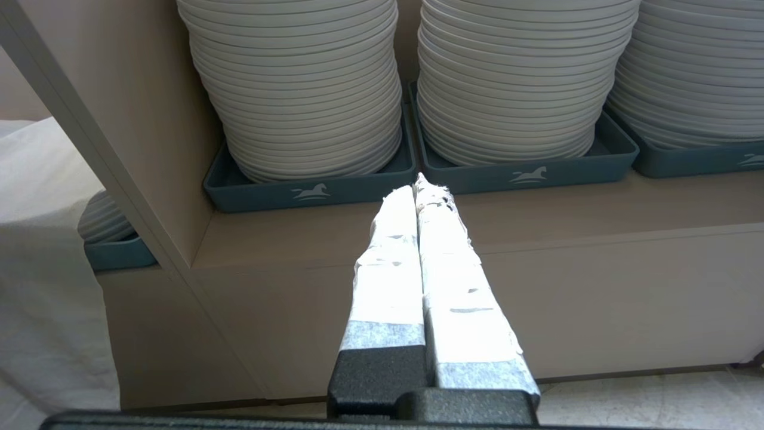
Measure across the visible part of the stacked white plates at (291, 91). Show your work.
Actual size: about 21.4 cm
Edge pixels: (207, 91), (401, 91)
Size in the image = 401 - 207 = 194 px
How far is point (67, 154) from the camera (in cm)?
46.1
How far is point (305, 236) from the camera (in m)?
0.42
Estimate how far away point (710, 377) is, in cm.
56.0
